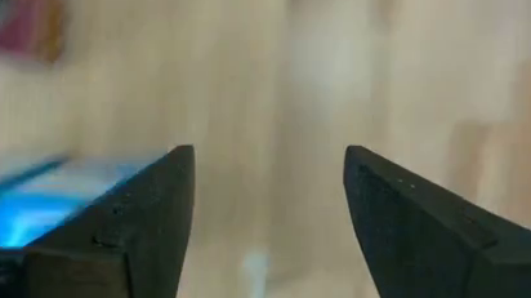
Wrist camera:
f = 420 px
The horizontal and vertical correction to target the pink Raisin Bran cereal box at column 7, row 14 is 117 mm to the left and 22 mm up.
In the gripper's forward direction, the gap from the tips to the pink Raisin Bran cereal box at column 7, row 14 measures 100 mm.
